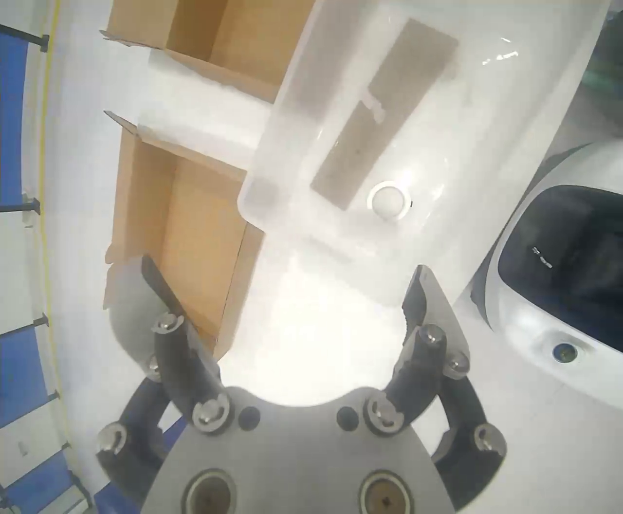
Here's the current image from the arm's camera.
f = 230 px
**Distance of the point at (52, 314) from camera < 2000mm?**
nope

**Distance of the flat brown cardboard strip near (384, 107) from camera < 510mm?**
yep

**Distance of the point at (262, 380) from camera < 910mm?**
yep

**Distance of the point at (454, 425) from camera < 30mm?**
nope

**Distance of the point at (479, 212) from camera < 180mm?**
nope

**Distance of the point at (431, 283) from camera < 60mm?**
nope

